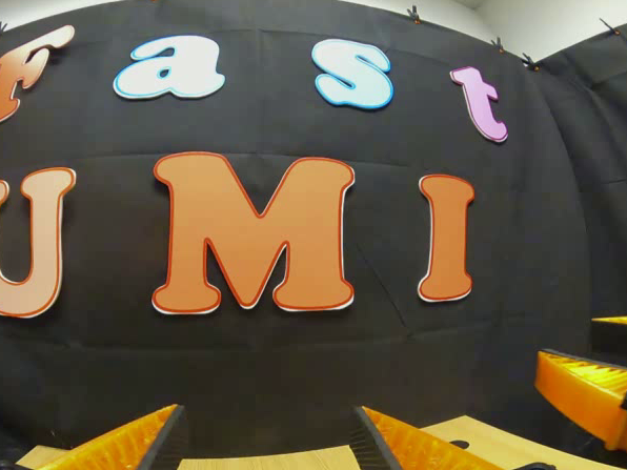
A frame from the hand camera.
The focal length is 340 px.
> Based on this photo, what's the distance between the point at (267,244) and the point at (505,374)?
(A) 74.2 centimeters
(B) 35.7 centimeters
(A) 74.2 centimeters
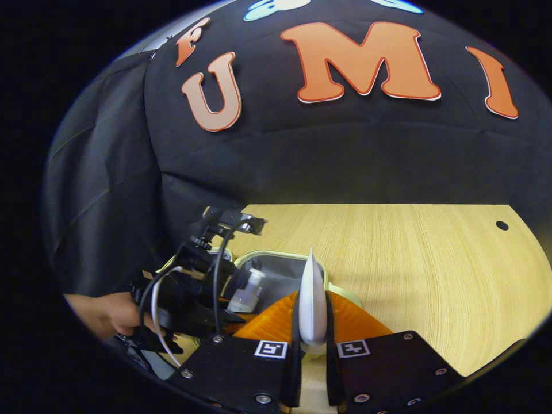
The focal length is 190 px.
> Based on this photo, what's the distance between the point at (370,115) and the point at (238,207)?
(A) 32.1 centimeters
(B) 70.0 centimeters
(B) 70.0 centimeters
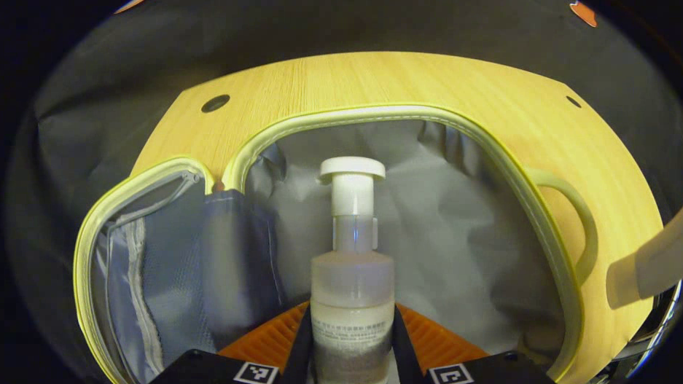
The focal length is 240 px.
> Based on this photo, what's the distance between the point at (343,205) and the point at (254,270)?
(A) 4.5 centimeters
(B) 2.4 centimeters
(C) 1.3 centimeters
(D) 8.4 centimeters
(D) 8.4 centimeters
